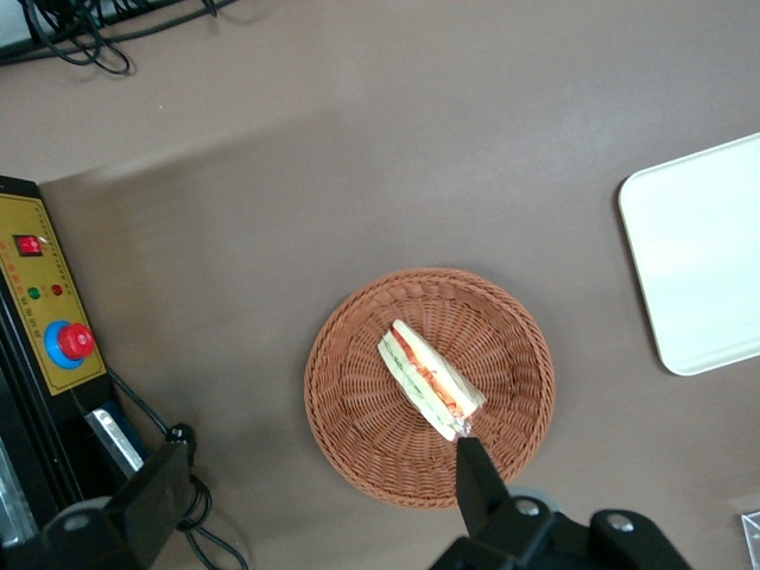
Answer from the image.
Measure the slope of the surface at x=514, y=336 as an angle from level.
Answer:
Roughly 58 degrees
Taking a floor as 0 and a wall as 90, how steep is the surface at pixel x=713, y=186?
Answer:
Roughly 0 degrees
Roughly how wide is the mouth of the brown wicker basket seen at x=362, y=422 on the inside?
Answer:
Roughly 271 mm
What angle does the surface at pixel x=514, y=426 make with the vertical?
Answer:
Roughly 38 degrees
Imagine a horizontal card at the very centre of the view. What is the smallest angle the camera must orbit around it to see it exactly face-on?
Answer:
Roughly 6 degrees
